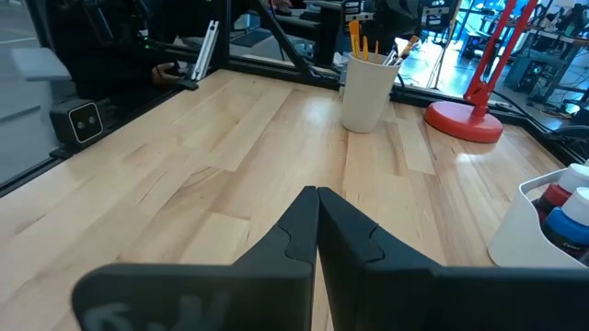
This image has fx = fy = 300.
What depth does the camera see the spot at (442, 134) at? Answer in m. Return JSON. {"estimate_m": 0.569}
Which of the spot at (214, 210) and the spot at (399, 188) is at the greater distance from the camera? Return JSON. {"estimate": "spot at (399, 188)"}
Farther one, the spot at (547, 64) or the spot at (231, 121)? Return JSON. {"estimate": "spot at (547, 64)"}
